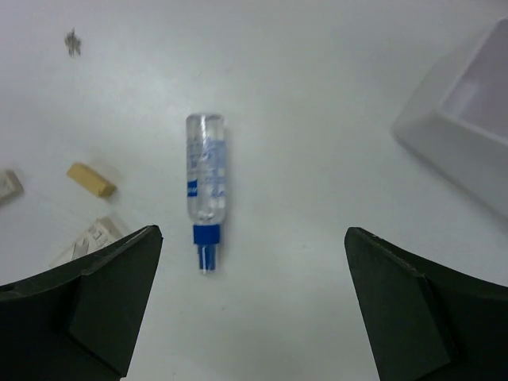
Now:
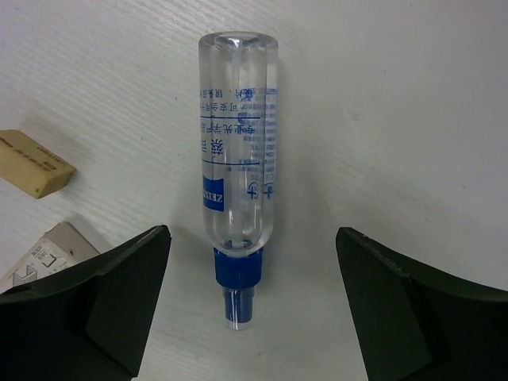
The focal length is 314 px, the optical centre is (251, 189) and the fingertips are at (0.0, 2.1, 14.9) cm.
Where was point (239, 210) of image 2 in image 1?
[205, 198]
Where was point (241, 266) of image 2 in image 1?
[208, 230]
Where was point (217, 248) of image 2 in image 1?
[194, 222]
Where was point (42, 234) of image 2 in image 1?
[95, 219]
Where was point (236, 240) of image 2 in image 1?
[205, 215]
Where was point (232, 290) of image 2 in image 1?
[203, 246]
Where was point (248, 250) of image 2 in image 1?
[211, 221]
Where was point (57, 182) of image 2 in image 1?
[107, 191]
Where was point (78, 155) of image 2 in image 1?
[118, 178]
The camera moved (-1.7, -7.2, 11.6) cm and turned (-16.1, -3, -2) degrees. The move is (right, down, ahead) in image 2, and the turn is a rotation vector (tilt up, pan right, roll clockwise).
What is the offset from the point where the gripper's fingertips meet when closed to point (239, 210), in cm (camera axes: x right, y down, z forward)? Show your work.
Match in image 1: (205, 198)
Lens distortion: small
With the camera's turn undone = (205, 198) rotated by (16.1, 3, 2) degrees = (222, 107)
Shift in y = 107 - 210 = -103 px
Pixels from centre = 107 - 189 = -82 px
Depth = (focal length * move down - pixels from centre * move ahead) / shift = (314 * (-7.2) - (-82) * 11.6) / (-103) = (-2260.8 - (-951.2)) / (-103) = -1309.6 / (-103) = 12.7 cm
Right of the camera = (x - centre x) * depth / focal length = (239 - 251) * 12.7 / 314 = -0.5 cm
Down from the camera = (y - centre y) * depth / focal length = (210 - 189) * 12.7 / 314 = 0.8 cm
Offset = (right, down, depth) - fingertips = (-0.5, 0.8, 12.7) - (0.0, 2.1, 14.9) = (-0.5, -1.3, -2.2) cm
Between the fingers? no
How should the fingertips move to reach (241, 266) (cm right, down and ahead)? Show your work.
Match in image 1: (208, 230)
Lens distortion: small
With the camera's turn undone = (208, 230) rotated by (16.1, 3, 2) degrees = (225, 140)
Shift in y = 140 - 266 = -126 px
Pixels from centre = 140 - 189 = -49 px
Depth = (focal length * move down - pixels from centre * move ahead) / shift = (314 * (-7.2) - (-49) * 11.6) / (-126) = (-2260.8 - (-568.4)) / (-126) = -1692.4 / (-126) = 13.4 cm
Right of the camera = (x - centre x) * depth / focal length = (241 - 251) * 13.4 / 314 = -0.4 cm
Down from the camera = (y - centre y) * depth / focal length = (266 - 189) * 13.4 / 314 = 3.3 cm
Offset = (right, down, depth) - fingertips = (-0.4, 3.3, 13.4) - (0.0, 2.1, 14.9) = (-0.4, 1.2, -1.5) cm
Between the fingers? yes
